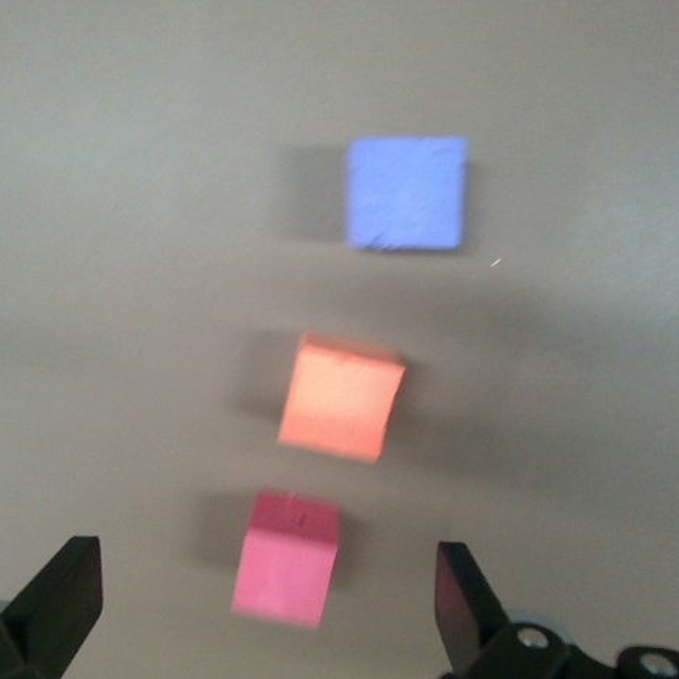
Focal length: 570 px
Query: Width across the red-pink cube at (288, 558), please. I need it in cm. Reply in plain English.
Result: The real-world width of the red-pink cube at (288, 558) is close to 6.1 cm.
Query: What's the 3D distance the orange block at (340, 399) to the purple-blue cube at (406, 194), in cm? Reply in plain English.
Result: Between the orange block at (340, 399) and the purple-blue cube at (406, 194), the distance is 12.5 cm.
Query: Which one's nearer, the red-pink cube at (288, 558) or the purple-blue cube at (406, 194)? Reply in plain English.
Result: Out of the red-pink cube at (288, 558) and the purple-blue cube at (406, 194), closest to the camera is the purple-blue cube.
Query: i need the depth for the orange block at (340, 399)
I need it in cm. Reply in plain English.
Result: From the look of it, the orange block at (340, 399) is 34.5 cm from the camera.
